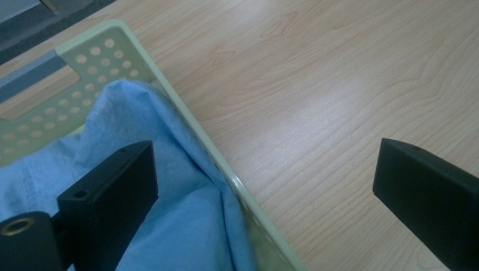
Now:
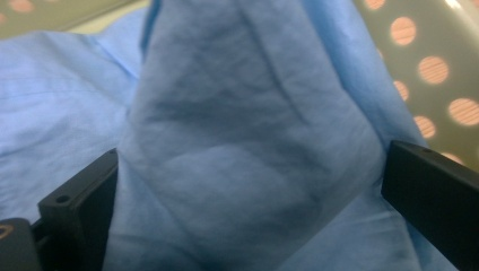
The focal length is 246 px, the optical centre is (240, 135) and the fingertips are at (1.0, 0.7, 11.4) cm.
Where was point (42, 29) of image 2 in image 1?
[58, 137]
